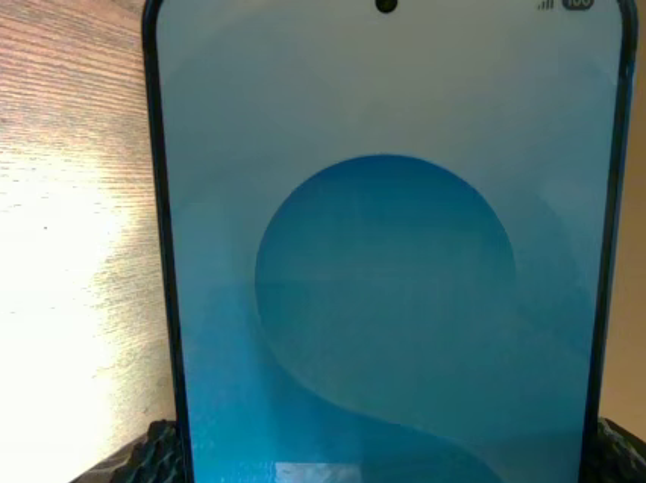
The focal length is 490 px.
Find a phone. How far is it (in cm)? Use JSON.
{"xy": [390, 133], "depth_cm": 7.8}
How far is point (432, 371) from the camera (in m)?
0.085
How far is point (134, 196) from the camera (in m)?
0.228
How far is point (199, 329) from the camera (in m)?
0.084
